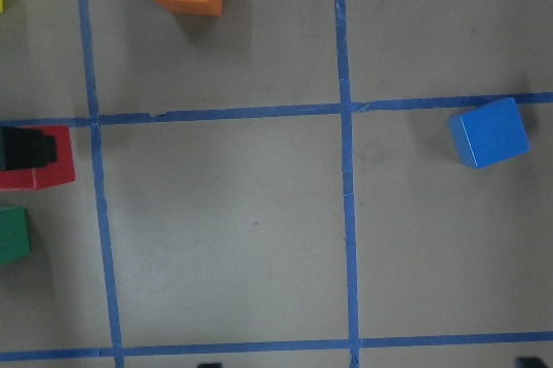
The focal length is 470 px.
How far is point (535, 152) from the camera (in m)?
0.461
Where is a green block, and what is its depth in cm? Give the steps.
Pixel: (14, 240)
Edge pixels: (14, 206), (14, 259)
Size in pixels = 259 − 206 = 53 px
True size ≈ 5.2 cm
Distance = focal length × true size ÷ size in pixels = 470 × 5.2 ÷ 53 = 46.1 cm
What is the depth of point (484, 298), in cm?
48.1
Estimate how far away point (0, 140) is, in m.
0.293
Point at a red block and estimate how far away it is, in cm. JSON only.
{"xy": [60, 172], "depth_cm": 39.7}
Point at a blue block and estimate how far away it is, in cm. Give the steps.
Pixel: (488, 134)
Edge pixels: (455, 145), (522, 123)
Size in pixels = √((522 − 455)² + (145 − 123)²) = 71 px
True size ≈ 6.2 cm
Distance = focal length × true size ÷ size in pixels = 470 × 6.2 ÷ 71 = 41.0 cm
